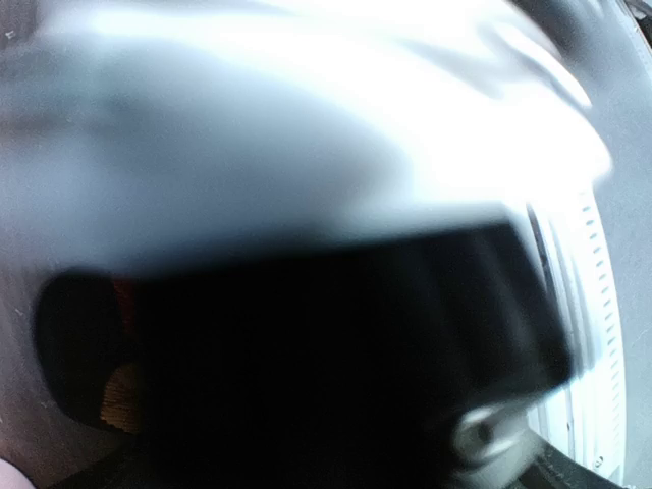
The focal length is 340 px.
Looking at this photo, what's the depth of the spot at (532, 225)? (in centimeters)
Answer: Around 19.3 cm.
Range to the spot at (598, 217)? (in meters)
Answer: 0.217 m from the camera.
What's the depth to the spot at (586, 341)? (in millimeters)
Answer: It's roughly 201 mm from the lens.
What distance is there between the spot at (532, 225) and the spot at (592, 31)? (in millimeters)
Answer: About 320 mm apart.
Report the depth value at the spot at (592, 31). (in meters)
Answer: Depth: 0.271 m.
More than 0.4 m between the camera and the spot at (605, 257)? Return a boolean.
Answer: False
